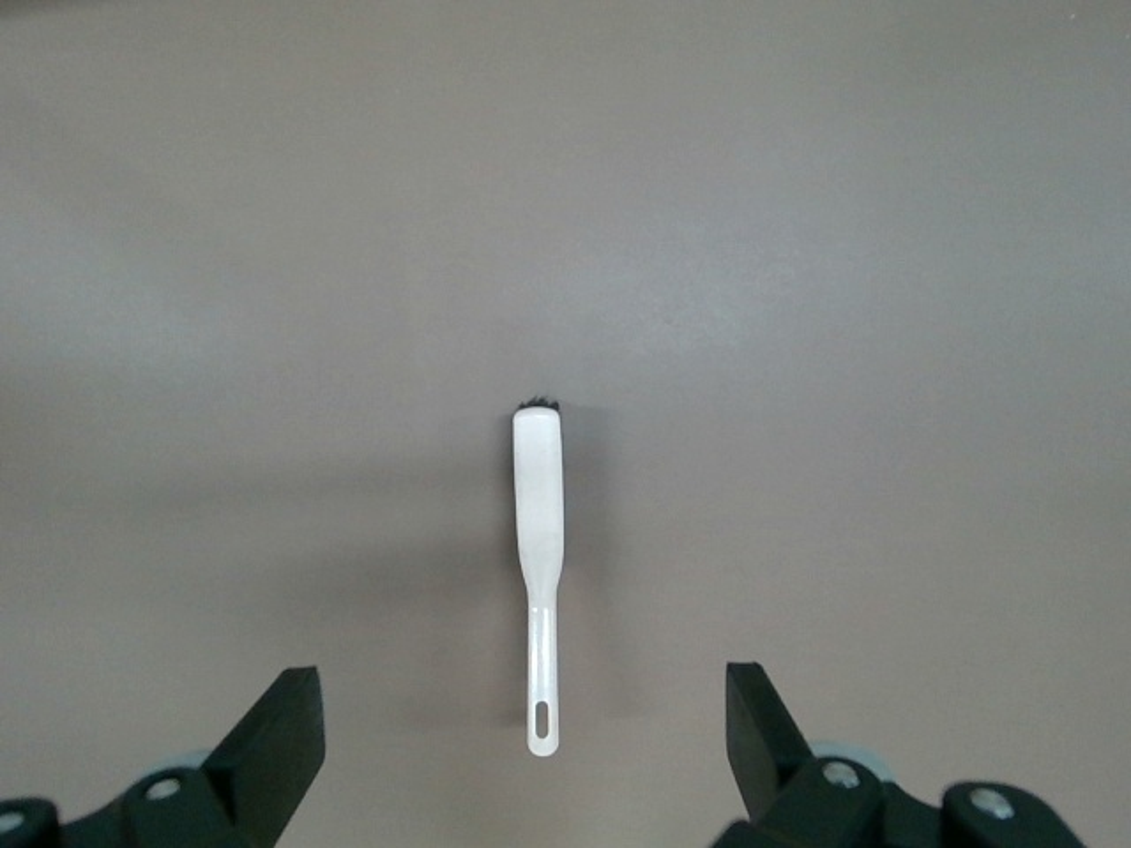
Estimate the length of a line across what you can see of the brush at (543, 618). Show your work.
True size ≈ 28.4 cm
Endpoints: (535, 403), (549, 754)
Size in the image = √((549 - 535)² + (754 - 403)²) = 351 px
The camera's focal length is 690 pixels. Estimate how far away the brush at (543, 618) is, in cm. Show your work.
Distance = focal length · true size / size in the image = 690 · 28.4 / 351 = 55.8 cm
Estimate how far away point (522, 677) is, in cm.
62.1
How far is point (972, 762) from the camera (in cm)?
61.9
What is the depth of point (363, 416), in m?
0.60
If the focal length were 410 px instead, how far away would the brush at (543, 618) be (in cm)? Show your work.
Distance = focal length · true size / size in the image = 410 · 28.4 / 351 = 33.2 cm
